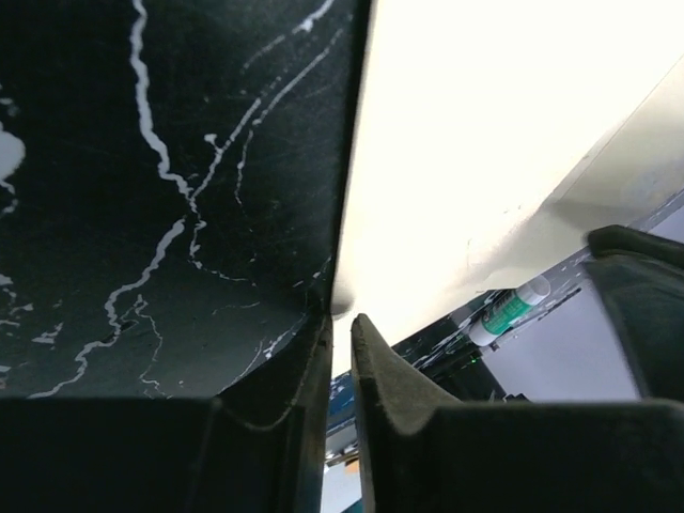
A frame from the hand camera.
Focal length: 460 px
please estimate depth for point <203, 379>
Use m.
0.139 m.
How distant is point <248, 254> from point <640, 108> (m)?
0.127 m.
distance camera point <320, 174>
Use m.
0.085 m.
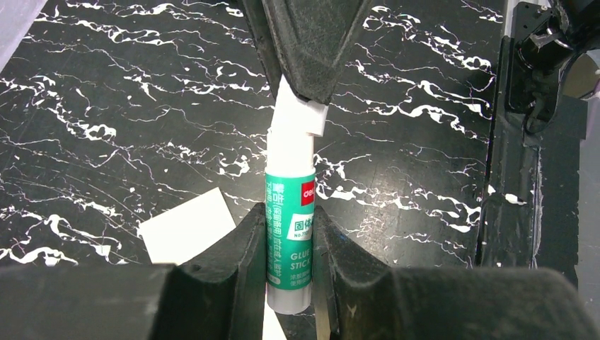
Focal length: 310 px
please estimate depth for point <23, 277>
Use m.
0.033 m.
How distant is point <180, 61> from point <23, 277> (m)?
0.476 m.
distance camera point <371, 224>
Use m.
0.390 m.
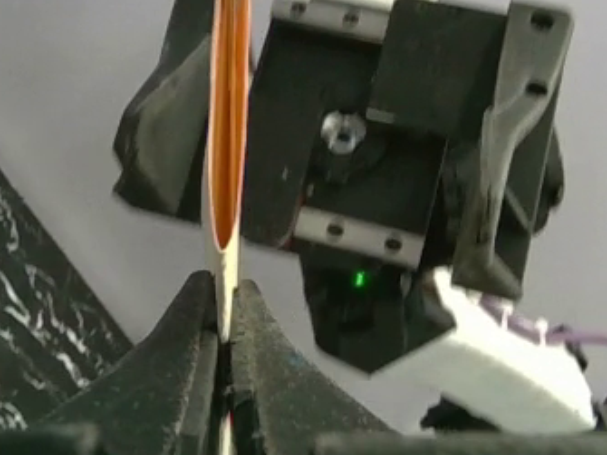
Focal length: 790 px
please estimate depth for point <307, 189>
Use m.
0.280 m.
How distant is point <307, 189> from point <584, 138> (m)?
0.576 m.
distance camera point <604, 62>
Use m.
0.750 m.
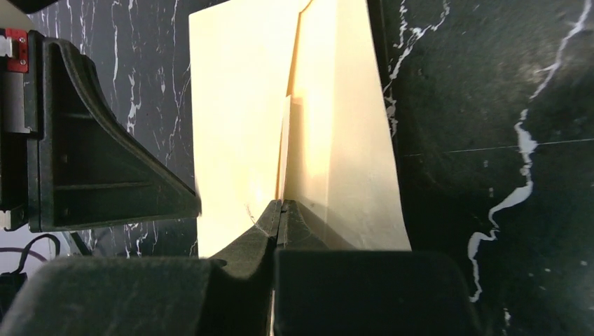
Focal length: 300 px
please estimate depth for point <394, 236>
Use m.
0.119 m.
How distant is point <394, 236> from point <242, 151> (m)?
0.094 m.
distance camera point <107, 189>
Use m.
0.174 m.
